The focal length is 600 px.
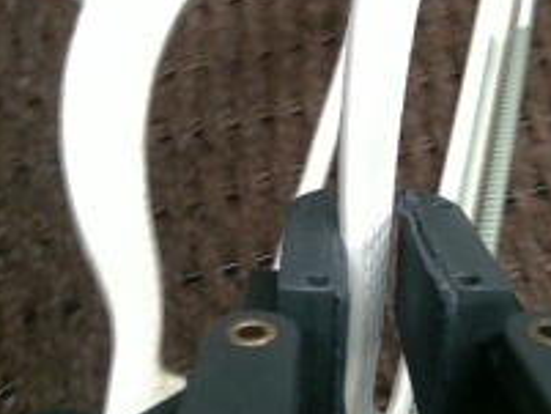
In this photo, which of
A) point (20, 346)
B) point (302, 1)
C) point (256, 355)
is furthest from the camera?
point (302, 1)

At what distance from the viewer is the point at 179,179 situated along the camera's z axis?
0.20 meters

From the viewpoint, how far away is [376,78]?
89 mm

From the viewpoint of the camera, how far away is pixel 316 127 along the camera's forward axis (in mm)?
209

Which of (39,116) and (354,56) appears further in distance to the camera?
(39,116)

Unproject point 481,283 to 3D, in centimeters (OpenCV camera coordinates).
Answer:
(2.6, 1.0, 7.5)

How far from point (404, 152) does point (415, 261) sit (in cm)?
12.6

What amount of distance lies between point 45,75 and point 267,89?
78mm

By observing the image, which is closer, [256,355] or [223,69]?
[256,355]

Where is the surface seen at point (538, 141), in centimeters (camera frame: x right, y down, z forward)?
(9.5, -2.4, 20.8)

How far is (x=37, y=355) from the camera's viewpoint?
0.18m

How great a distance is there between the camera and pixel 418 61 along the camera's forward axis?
0.724 ft

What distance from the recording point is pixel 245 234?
0.20 metres

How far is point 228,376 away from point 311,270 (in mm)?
22

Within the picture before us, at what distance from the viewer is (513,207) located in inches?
7.82

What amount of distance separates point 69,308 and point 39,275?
0.01m

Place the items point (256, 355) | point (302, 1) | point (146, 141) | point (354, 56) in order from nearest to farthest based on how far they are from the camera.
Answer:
point (256, 355) → point (354, 56) → point (146, 141) → point (302, 1)

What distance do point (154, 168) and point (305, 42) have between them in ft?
0.24

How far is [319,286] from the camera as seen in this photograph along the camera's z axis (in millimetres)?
77

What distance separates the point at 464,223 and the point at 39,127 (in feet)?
0.53

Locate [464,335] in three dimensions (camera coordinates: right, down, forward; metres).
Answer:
(0.024, 0.016, 0.074)

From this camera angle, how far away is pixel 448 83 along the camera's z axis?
0.713 ft
